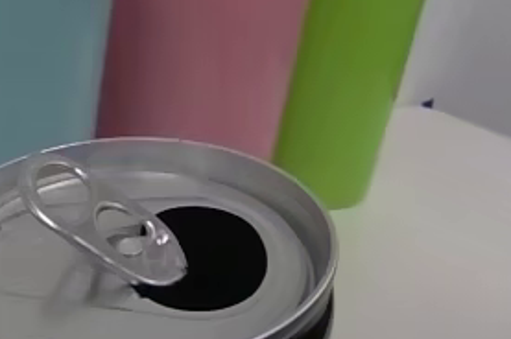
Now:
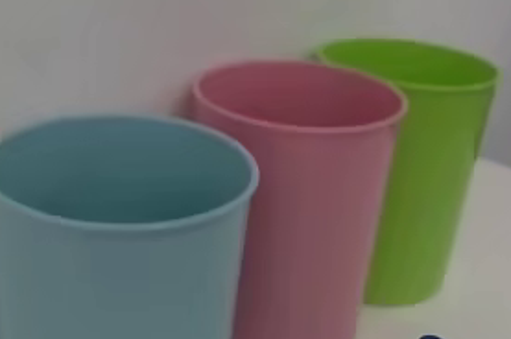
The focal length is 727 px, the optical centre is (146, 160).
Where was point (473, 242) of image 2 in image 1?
[407, 169]
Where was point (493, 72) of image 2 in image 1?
out of view
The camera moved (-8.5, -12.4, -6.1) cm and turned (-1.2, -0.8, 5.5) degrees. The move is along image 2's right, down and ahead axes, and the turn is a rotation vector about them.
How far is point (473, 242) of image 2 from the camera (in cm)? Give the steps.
Match in image 1: (407, 169)
Lens distortion: small
Corrected for the turn = (407, 169) rotated by (1.2, 0.8, -5.5) degrees = (418, 128)
Parallax in y = 128 − 242 = -114 px
Pixels from centre = 128 − 160 = -32 px
Depth = (focal length × move down − pixels from centre × move ahead) ÷ parallax = (727 × (-12.4) − (-32) × (-6.1)) ÷ (-114) = (-9014.8 − 195.2) ÷ (-114) = -9210 ÷ (-114) = 80.8 cm
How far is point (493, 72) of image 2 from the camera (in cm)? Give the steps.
Match in image 1: out of view, so can't triangulate
Depth ≈ 64.2 cm
